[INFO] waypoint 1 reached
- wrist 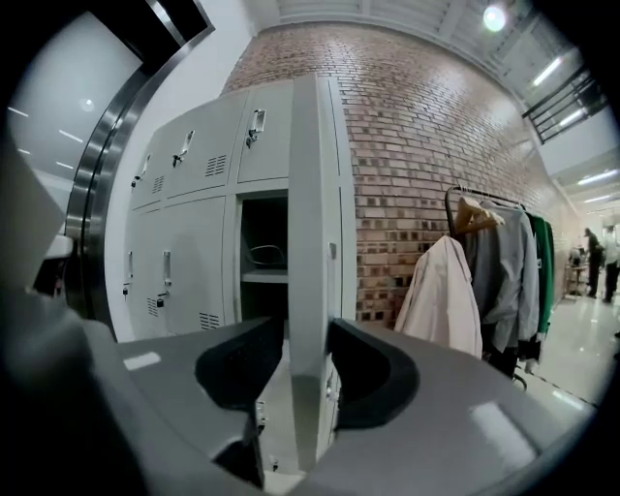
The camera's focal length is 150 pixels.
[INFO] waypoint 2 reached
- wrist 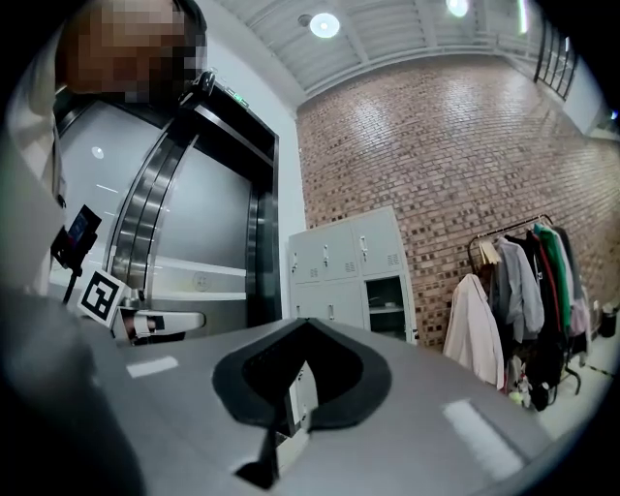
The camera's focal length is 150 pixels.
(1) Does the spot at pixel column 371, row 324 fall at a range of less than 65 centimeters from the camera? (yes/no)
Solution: no
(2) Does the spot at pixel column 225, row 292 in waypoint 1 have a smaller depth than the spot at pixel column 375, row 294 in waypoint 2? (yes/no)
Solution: yes
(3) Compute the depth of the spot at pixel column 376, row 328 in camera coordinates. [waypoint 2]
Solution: 82.5 centimeters
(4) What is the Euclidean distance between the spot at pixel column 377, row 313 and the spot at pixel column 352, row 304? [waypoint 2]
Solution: 17.2 centimeters
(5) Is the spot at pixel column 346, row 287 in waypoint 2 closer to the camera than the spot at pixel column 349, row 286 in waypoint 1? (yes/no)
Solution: no
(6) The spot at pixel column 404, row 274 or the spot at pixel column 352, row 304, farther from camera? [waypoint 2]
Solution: the spot at pixel column 352, row 304
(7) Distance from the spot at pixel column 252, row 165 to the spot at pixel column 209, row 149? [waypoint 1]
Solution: 18.0 centimeters
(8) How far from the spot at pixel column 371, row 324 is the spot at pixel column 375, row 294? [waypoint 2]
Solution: 20.2 centimeters
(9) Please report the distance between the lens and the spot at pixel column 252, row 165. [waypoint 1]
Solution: 31.0 centimeters
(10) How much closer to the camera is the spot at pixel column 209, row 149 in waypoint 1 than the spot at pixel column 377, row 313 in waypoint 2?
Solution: 50.7 centimeters
